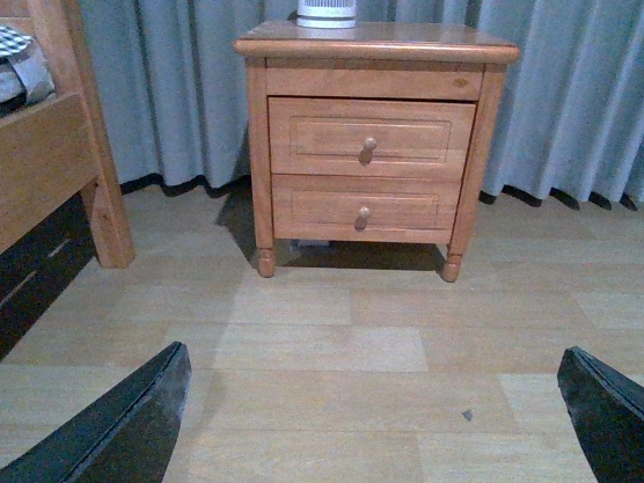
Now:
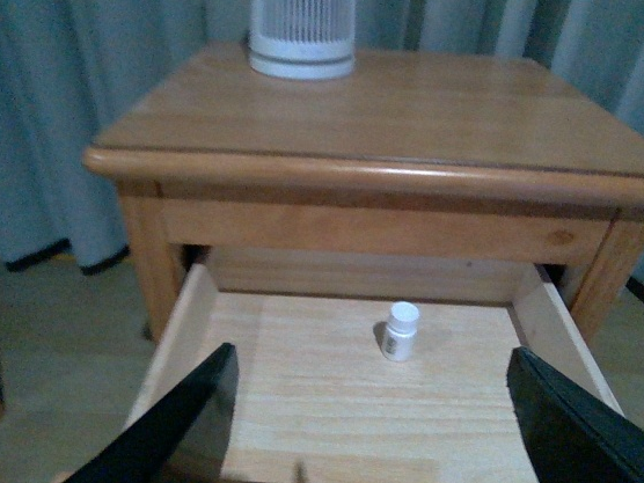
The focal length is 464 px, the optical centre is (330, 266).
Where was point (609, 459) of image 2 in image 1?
on the gripper
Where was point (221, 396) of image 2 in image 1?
on the gripper
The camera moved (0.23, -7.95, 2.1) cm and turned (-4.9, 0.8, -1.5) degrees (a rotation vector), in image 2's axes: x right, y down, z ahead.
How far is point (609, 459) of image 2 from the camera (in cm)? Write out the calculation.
Same point in image 1: it moves with the camera, so can't triangulate
Estimated depth ≈ 7.2 cm
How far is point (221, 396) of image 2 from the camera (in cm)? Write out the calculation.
Same point in image 1: it moves with the camera, so can't triangulate
Estimated depth ≈ 9.6 cm
